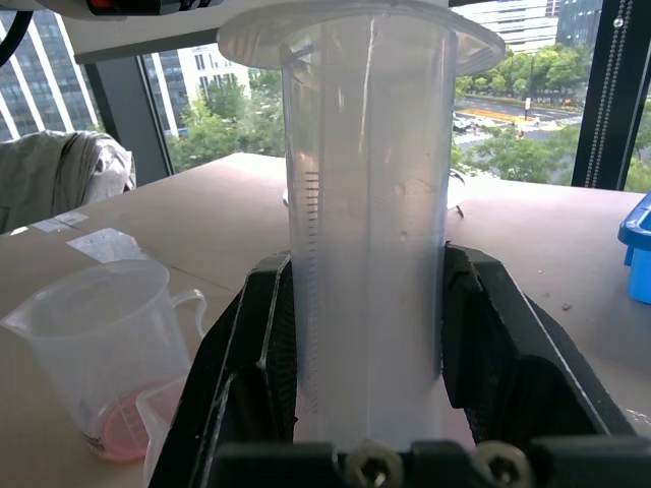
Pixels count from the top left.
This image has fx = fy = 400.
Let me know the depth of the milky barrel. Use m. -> 0.076
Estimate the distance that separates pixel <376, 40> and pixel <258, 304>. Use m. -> 0.051
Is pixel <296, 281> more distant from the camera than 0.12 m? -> No
